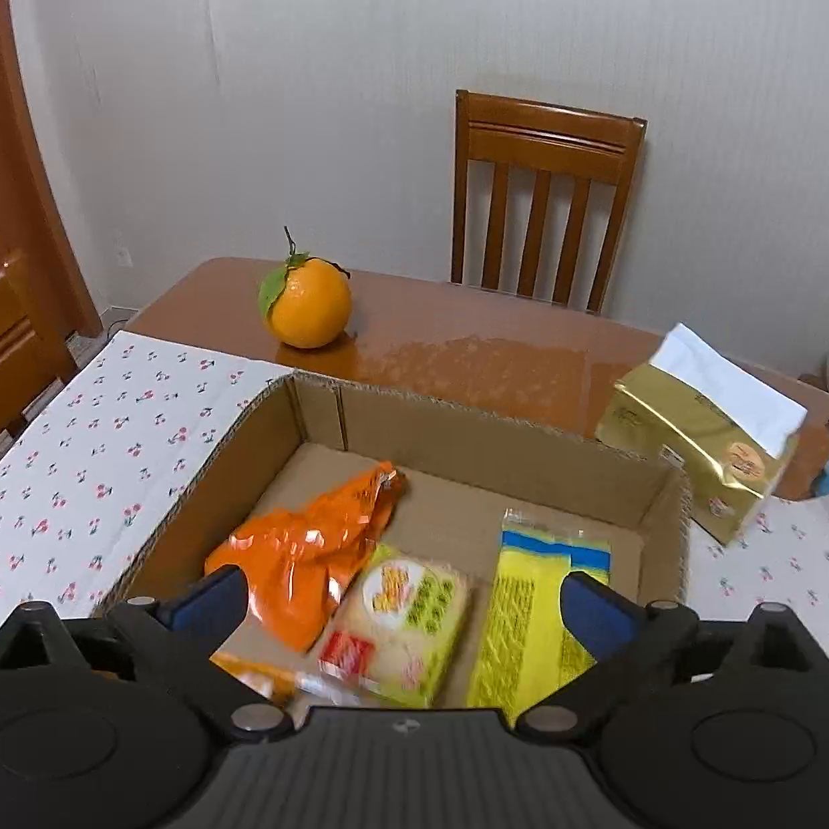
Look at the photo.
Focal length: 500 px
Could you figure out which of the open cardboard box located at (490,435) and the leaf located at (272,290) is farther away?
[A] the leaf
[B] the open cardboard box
[A]
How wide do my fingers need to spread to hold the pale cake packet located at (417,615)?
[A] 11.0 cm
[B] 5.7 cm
[B]
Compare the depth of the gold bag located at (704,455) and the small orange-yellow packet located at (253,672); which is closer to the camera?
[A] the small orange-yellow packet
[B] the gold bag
[A]
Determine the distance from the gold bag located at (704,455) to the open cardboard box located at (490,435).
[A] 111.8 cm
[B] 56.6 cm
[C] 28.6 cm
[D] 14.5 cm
[D]
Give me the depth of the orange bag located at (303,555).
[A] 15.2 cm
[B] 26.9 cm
[B]
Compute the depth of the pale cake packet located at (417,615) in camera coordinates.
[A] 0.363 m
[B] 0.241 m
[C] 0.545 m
[B]
